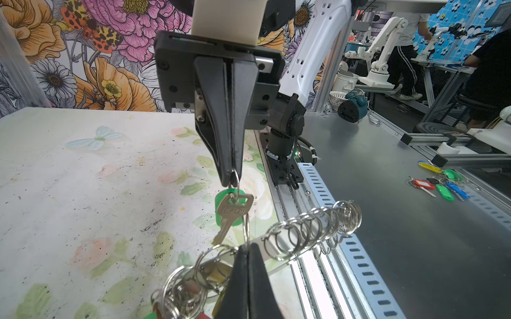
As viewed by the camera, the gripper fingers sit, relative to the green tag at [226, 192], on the right.
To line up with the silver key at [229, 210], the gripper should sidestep left.
